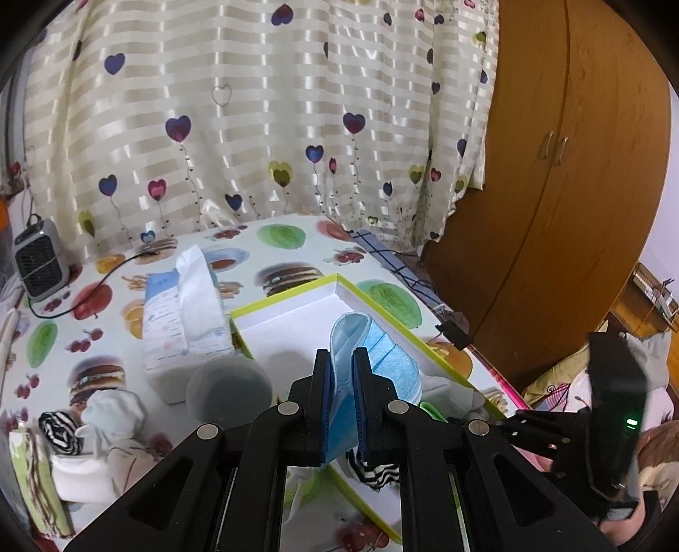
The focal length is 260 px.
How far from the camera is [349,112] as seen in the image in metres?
0.598

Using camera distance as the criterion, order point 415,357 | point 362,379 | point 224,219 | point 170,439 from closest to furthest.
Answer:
point 362,379, point 170,439, point 415,357, point 224,219

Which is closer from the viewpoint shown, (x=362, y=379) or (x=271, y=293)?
(x=362, y=379)

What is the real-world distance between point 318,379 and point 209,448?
4.9cm

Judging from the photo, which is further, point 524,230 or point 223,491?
point 524,230

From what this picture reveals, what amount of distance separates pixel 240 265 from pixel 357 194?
20.27 inches

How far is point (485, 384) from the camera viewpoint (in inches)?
10.38

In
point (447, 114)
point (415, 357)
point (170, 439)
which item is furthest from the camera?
point (447, 114)

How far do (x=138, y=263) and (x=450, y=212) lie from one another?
1.003 m

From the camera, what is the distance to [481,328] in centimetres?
97.4

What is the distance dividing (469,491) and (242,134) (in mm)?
653

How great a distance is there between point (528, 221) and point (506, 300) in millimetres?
308

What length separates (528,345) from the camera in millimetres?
784

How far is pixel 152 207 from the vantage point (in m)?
0.455

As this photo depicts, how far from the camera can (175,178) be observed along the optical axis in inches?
18.76

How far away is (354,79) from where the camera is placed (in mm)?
533

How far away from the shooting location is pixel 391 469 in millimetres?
163

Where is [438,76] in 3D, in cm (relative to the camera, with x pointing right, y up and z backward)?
(32.7, 69.3, -59.9)

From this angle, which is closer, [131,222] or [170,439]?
[170,439]

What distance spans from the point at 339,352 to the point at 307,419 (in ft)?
0.149

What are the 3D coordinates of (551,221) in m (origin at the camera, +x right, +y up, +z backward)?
(0.679, 0.215, -0.608)

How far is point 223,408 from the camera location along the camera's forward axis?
0.524 ft

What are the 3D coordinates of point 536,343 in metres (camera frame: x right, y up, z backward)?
(0.730, -0.202, -0.750)
